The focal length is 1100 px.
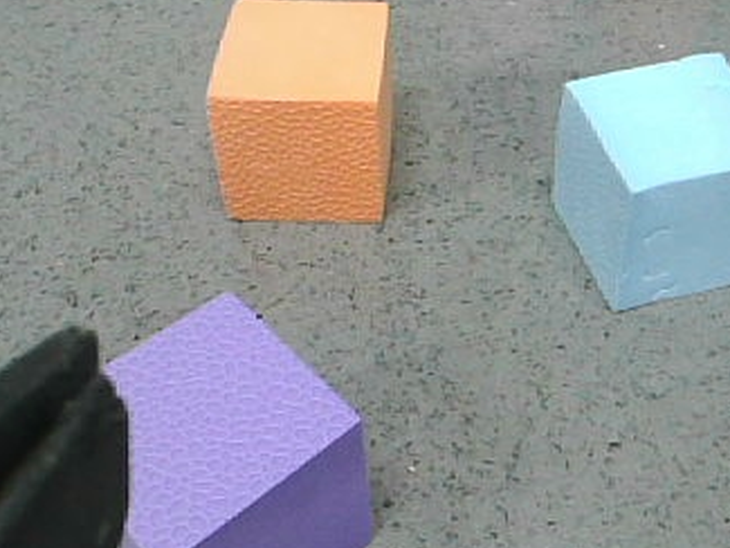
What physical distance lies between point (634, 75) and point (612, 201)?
0.169ft

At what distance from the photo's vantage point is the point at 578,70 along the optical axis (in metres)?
0.475

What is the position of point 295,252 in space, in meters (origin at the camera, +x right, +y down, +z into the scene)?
(-0.025, -0.008, 0.409)

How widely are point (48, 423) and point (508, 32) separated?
428 millimetres

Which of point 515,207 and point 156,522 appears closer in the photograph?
point 156,522

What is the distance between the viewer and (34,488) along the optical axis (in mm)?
92

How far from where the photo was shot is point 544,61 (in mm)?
479

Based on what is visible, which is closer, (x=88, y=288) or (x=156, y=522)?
(x=156, y=522)

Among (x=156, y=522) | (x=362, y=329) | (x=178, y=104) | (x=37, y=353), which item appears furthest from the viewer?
(x=178, y=104)

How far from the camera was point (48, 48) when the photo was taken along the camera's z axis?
50.2 cm

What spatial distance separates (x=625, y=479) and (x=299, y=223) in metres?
0.155

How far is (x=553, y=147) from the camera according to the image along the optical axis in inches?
17.39

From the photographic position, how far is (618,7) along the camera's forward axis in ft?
1.656

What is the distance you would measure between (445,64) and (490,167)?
7.0cm

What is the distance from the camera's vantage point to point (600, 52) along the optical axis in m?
0.483

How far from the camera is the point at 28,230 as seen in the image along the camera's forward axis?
16.69 inches

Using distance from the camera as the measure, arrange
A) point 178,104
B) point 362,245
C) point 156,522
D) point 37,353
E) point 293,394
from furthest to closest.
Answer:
point 178,104, point 362,245, point 293,394, point 156,522, point 37,353

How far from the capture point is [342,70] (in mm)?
385

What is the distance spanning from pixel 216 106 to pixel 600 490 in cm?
17.8

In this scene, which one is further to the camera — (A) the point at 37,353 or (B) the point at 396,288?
(B) the point at 396,288

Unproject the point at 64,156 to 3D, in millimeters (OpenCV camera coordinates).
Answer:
(-120, -48, 452)

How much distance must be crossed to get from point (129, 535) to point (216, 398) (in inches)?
1.56

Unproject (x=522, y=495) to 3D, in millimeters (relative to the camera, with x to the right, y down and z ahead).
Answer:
(47, 66, 336)
